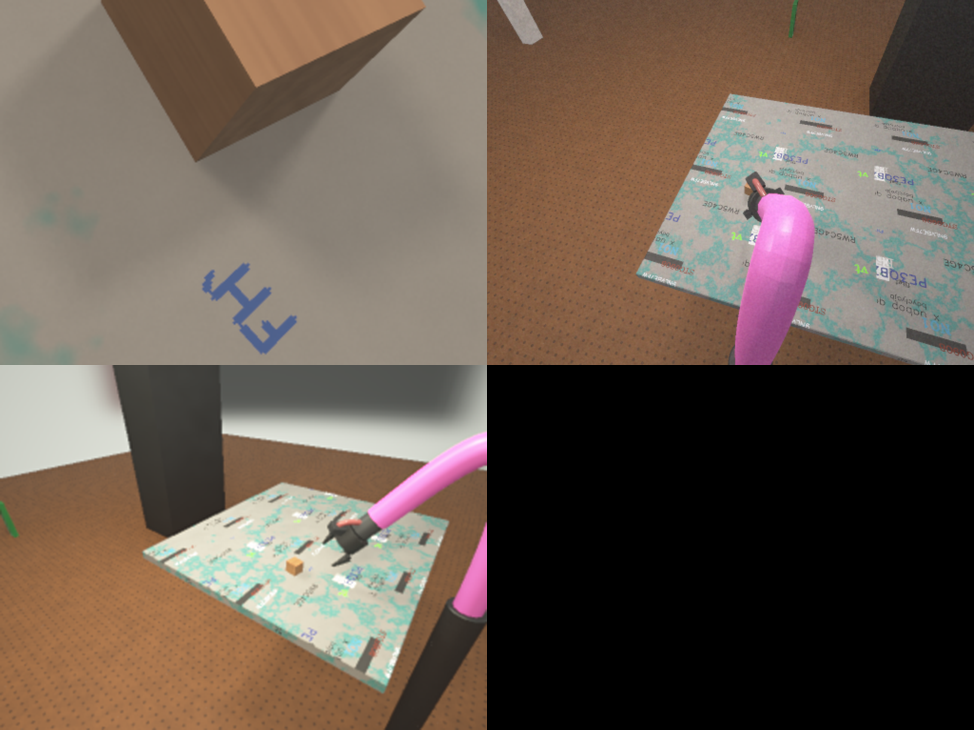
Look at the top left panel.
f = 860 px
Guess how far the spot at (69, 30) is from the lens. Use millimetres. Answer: 171 millimetres
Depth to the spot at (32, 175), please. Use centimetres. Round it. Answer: 16 centimetres
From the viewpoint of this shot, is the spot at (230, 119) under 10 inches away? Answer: yes
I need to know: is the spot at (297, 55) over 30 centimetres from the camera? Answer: no
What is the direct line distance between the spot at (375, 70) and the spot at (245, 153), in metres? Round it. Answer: 0.04 metres
